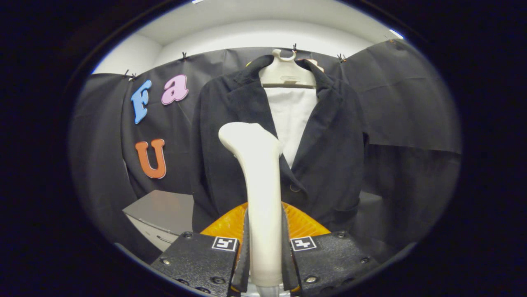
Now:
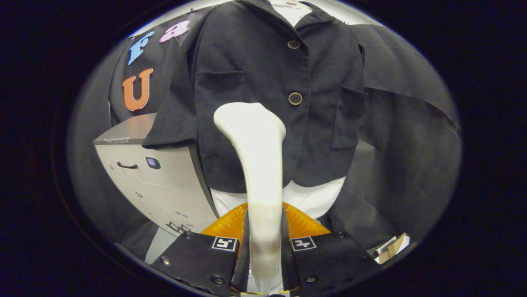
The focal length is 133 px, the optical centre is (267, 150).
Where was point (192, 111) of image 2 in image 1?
hidden
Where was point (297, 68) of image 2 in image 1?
hidden
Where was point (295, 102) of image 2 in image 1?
hidden
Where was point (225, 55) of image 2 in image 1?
hidden
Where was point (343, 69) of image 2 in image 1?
[342, 187]
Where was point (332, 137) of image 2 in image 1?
hidden
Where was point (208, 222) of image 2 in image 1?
hidden
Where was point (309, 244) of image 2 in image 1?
on the gripper
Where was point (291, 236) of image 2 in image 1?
on the gripper
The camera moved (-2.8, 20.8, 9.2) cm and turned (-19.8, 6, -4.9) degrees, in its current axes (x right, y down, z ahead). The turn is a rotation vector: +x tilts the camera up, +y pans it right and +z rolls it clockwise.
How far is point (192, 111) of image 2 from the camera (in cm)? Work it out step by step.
Same point in image 1: hidden, so can't triangulate
Depth: about 22.8 cm
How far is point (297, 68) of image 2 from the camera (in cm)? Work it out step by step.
Same point in image 1: hidden, so can't triangulate
Depth: about 17.9 cm
